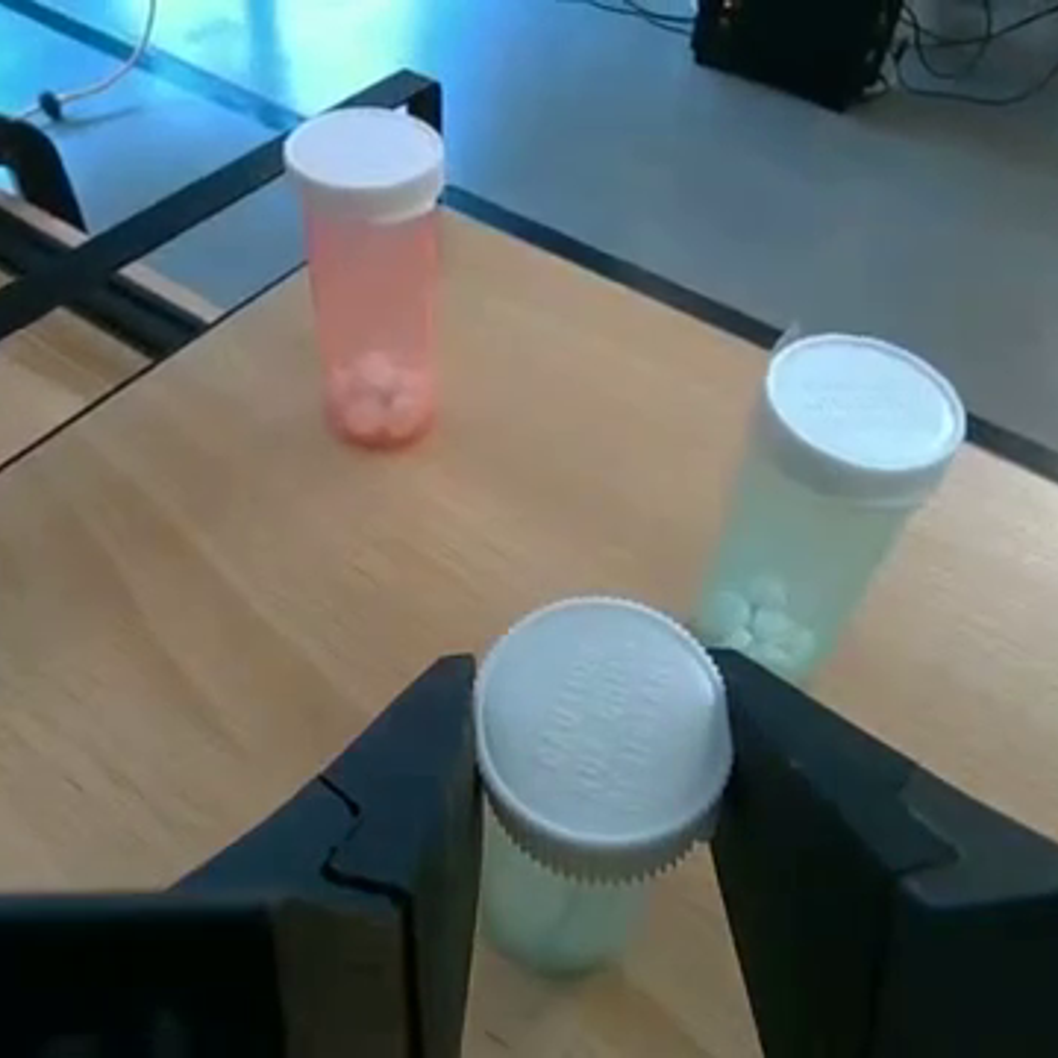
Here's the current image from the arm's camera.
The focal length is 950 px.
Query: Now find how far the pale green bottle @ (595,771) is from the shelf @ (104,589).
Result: 12.0 centimetres.
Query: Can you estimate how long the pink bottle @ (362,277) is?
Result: 6.6 centimetres.
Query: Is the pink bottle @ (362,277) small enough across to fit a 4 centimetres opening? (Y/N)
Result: Y.
